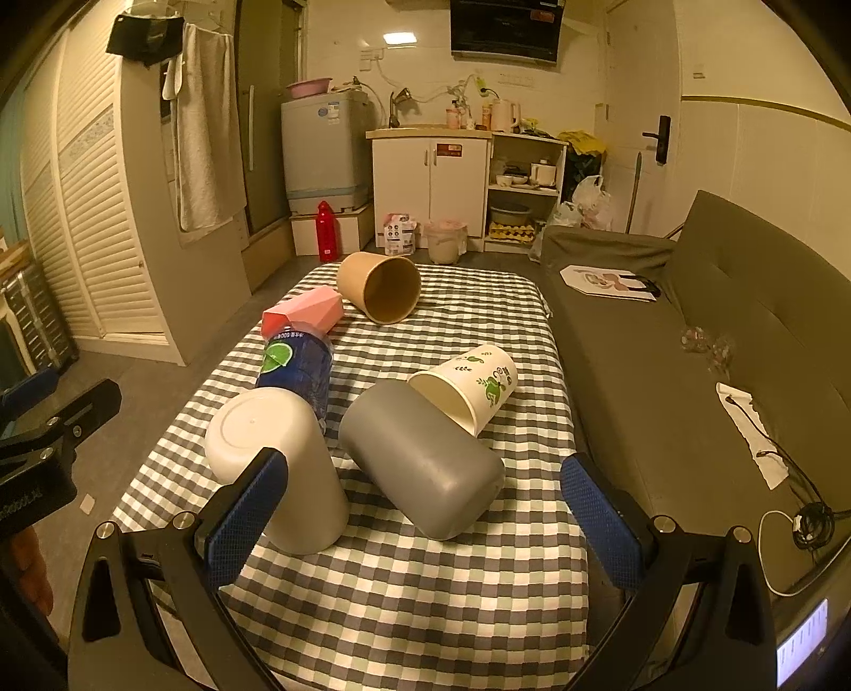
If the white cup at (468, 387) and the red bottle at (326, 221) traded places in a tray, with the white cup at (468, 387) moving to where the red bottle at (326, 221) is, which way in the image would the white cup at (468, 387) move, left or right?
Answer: Left.
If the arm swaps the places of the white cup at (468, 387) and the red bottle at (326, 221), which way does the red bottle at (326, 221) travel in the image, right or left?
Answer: Right.
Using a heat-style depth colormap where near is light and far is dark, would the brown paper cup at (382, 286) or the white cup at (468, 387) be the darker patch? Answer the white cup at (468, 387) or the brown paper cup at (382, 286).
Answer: The brown paper cup.
